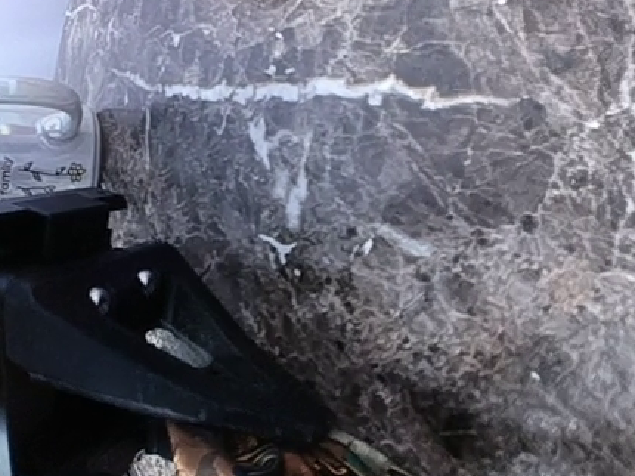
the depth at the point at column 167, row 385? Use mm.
It's about 105 millimetres away.
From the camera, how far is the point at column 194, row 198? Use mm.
Roughly 194 millimetres.
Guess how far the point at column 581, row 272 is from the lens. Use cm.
Roughly 8.0 centimetres.
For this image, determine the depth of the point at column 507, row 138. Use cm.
It's about 9.2 centimetres away.
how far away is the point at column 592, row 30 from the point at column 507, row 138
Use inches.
roughly 1.1 inches
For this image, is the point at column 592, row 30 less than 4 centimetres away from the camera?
No.
